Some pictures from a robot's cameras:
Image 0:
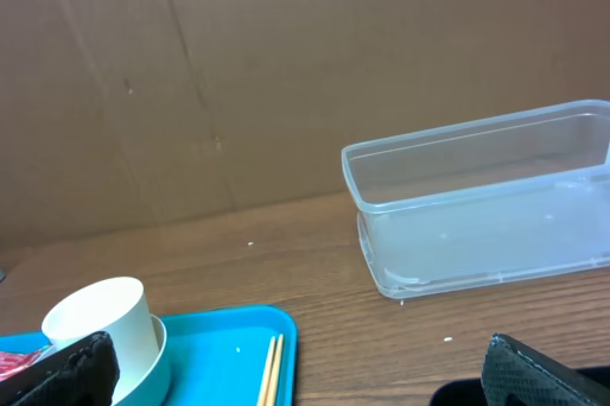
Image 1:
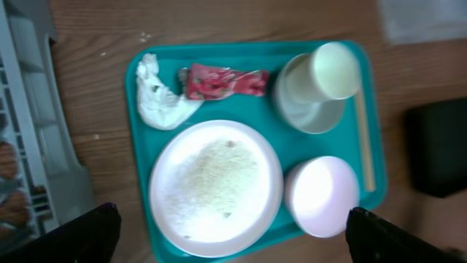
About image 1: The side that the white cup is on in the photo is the right.
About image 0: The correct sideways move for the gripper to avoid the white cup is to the right.
